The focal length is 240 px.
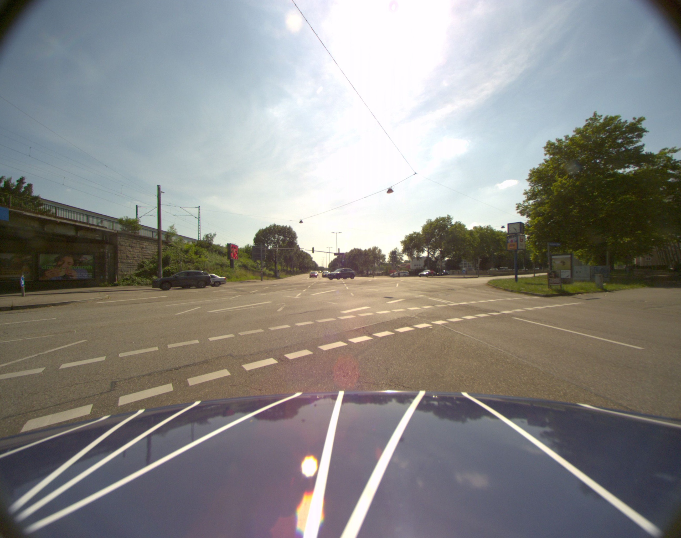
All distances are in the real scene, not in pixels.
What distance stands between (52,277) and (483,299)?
37.3 m

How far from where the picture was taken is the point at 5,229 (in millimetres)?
20387

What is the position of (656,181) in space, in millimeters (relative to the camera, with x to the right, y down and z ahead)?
(26803, -7673, 20348)

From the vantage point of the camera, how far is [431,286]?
19.7m

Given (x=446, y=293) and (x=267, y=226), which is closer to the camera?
(x=446, y=293)

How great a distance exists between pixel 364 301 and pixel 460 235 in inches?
2577

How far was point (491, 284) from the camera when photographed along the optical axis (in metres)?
21.0

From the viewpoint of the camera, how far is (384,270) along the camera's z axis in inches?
2949

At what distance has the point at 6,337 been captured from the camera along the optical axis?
6133 millimetres

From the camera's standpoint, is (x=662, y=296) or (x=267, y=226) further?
(x=267, y=226)

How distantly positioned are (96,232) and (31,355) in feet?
96.3

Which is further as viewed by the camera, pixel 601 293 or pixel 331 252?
pixel 331 252

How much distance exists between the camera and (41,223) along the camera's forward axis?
67.2 feet

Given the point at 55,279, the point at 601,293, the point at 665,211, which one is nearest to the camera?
the point at 601,293

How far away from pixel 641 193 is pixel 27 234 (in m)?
56.2

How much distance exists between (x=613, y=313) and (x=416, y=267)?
61.1 meters

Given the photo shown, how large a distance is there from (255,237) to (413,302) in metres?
52.2

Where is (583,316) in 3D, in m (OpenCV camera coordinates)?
(8.30, 1.52, 8.22)

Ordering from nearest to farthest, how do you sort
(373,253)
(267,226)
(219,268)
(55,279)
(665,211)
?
(665,211) < (55,279) < (219,268) < (267,226) < (373,253)

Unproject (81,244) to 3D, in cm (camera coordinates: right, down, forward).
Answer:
(-2695, -285, 2476)

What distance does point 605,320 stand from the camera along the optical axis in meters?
7.43

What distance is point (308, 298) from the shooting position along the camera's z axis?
13.0 metres

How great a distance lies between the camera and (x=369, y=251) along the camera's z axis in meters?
74.3
